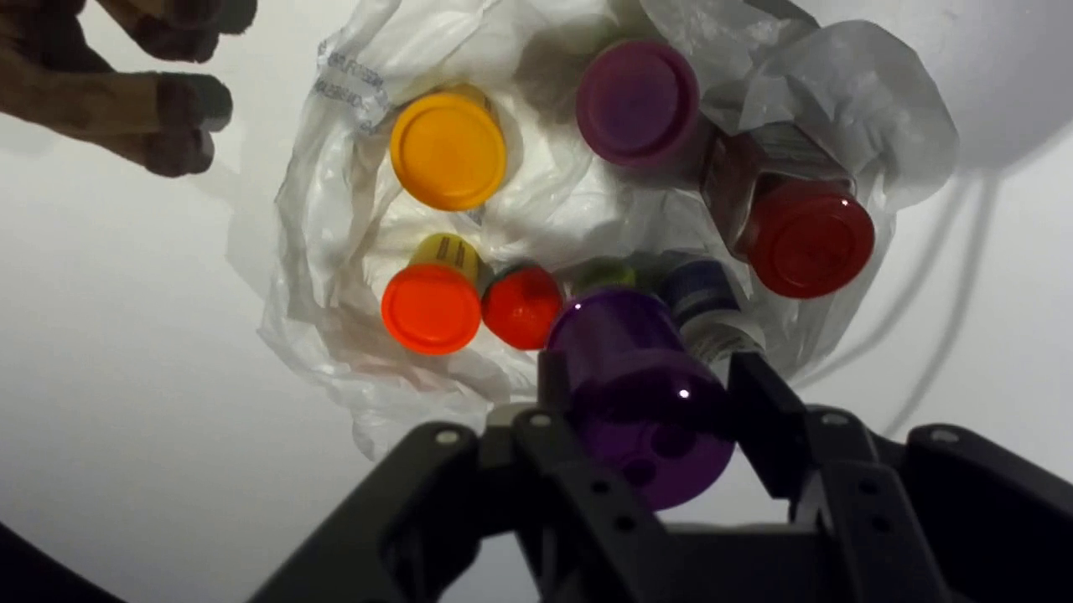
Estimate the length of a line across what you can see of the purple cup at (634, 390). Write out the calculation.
Real size ~ 6.5 cm
Edges: (571, 301), (705, 489)
Size in the image = sqrt((705 - 571)**2 + (489 - 301)**2) = 231 px
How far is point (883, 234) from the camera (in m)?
0.309
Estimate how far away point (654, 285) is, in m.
0.356
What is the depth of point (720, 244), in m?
0.346
